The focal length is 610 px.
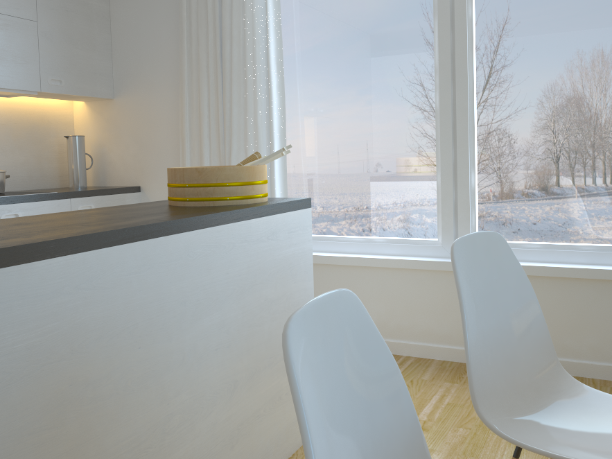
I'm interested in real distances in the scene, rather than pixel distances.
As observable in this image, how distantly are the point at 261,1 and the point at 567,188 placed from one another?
2005 millimetres

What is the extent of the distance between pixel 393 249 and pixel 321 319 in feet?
8.47

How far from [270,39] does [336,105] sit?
0.54 meters

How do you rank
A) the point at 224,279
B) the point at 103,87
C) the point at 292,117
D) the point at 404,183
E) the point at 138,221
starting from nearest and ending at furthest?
the point at 138,221
the point at 224,279
the point at 404,183
the point at 292,117
the point at 103,87

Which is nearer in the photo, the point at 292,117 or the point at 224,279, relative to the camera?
the point at 224,279

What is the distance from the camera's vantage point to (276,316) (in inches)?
87.6

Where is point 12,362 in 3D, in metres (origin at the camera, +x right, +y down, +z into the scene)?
(-0.59, 0.27, 1.26)

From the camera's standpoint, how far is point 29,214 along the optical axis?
339cm

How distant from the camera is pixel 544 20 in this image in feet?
9.82

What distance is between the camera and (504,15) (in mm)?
3074

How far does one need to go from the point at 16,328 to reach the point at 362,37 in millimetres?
2681

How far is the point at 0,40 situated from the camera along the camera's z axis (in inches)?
134

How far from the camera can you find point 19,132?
3989 mm

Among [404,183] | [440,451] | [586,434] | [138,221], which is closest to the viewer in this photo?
[586,434]

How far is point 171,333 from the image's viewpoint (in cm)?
170

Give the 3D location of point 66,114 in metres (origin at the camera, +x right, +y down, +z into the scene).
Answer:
(-1.69, -0.82, 4.31)

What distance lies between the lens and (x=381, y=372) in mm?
1045

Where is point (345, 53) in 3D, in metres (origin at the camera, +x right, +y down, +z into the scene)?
(0.23, -1.02, 3.49)

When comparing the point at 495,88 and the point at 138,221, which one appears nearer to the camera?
the point at 138,221

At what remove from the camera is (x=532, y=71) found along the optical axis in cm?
305

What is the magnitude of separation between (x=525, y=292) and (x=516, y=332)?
12 cm

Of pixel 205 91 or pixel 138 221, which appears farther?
pixel 205 91

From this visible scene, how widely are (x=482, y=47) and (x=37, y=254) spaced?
101 inches
